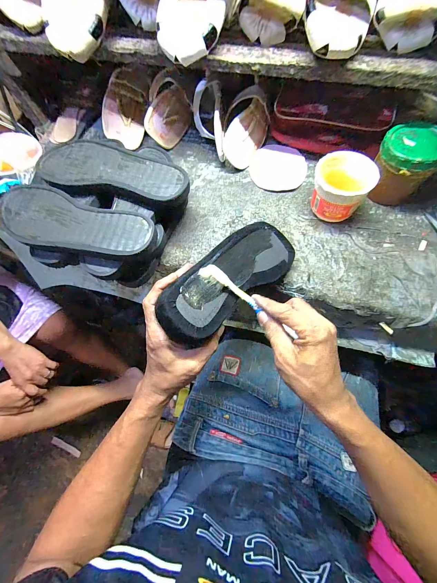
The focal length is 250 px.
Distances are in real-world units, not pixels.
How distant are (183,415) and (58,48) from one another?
648mm

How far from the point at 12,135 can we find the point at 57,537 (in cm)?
61.4

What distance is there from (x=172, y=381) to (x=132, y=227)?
0.22m

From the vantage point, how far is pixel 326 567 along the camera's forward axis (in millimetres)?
250

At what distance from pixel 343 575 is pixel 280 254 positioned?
371mm

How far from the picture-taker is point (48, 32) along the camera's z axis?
36.6 centimetres

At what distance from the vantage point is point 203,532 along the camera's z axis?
0.26m

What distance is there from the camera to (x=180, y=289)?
29.3 centimetres

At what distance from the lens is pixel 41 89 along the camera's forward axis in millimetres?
532

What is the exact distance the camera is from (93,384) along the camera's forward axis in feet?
2.46

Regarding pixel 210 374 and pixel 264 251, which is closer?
pixel 264 251

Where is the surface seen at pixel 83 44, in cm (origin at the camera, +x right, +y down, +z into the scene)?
(-20.0, -36.6, 37.0)

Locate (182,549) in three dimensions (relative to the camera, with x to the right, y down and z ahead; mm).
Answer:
(-33, 235, 228)

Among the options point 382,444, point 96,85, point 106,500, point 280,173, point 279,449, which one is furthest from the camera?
point 96,85

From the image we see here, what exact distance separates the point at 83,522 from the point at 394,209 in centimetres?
66.3

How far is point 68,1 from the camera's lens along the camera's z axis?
1.185 ft

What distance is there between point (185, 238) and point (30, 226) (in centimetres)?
23.9

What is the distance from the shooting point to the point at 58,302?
660 mm

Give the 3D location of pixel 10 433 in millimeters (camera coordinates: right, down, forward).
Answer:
(-488, 333, 586)

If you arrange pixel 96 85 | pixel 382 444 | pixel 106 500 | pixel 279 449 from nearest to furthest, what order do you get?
pixel 382 444, pixel 106 500, pixel 279 449, pixel 96 85

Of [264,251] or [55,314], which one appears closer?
[264,251]

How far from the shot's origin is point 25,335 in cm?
60.4

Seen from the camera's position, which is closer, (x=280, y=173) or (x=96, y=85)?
(x=280, y=173)
